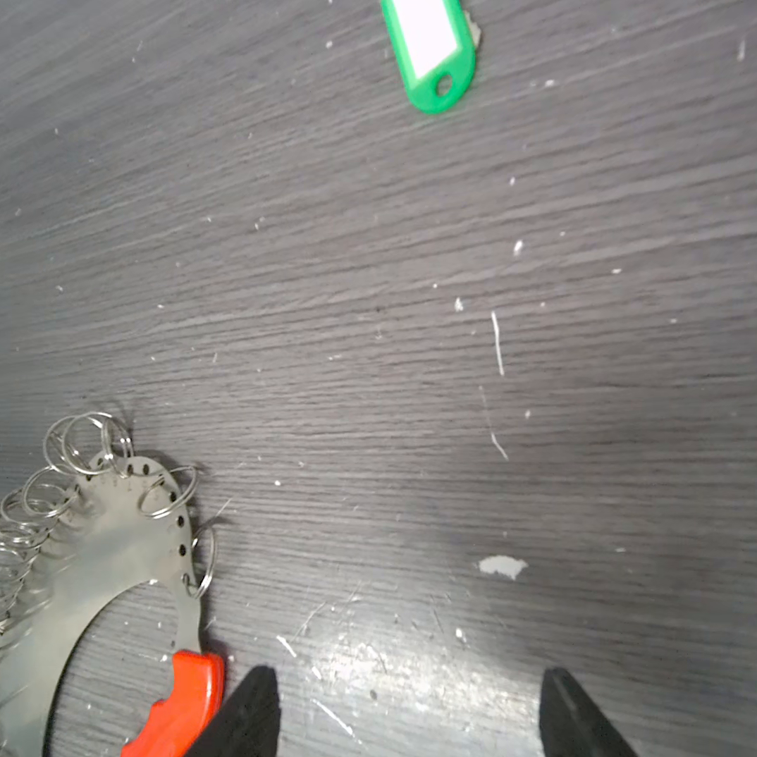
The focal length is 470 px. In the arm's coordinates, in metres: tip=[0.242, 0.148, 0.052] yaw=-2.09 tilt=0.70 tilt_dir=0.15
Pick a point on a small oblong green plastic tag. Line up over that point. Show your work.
Small oblong green plastic tag: pixel (427, 23)
Going straight down, the gripper lands at: (472, 624)
Offset right in the image ≈ -0.009 m
Offset up in the image ≈ 0.162 m
Image right, in the arm's axes = (cos(yaw), sin(yaw)) = (cos(-2.09), sin(-2.09)) = (-0.496, -0.868)
Image up, in the arm's axes = (-sin(yaw), cos(yaw)) = (0.868, -0.496)
Move = offset right × image right + offset up × image up = -0.009 × (-0.496, -0.868) + 0.162 × (0.868, -0.496) = (0.145, -0.073) m
Goal = tip + move = (0.242, 0.148) + (0.145, -0.073) = (0.387, 0.075) m
Length of the move = √(0.145² + (-0.073)²) = 0.162 m
Lined up to begin with (within 0.02 m)? 0.162 ≥ 0.02, so no
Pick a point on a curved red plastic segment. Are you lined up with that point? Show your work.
Curved red plastic segment: pixel (178, 719)
Going straight down, the gripper lands at: (472, 624)
Offset right in the image ≈ -0.106 m
Offset up in the image ≈ -0.044 m
Image right, in the arm's axes = (cos(yaw), sin(yaw)) = (cos(-2.09), sin(-2.09)) = (-0.496, -0.868)
Image up, in the arm's axes = (-sin(yaw), cos(yaw)) = (0.868, -0.496)
Move = offset right × image right + offset up × image up = -0.106 × (-0.496, -0.868) + (-0.044) × (0.868, -0.496) = (0.014, 0.114) m
Goal = tip + move = (0.242, 0.148) + (0.014, 0.114) = (0.256, 0.262) m
Length of the move = √(0.014² + 0.114²) = 0.115 m
Lined up (within 0.02 m)? 0.115 ≥ 0.02, so no
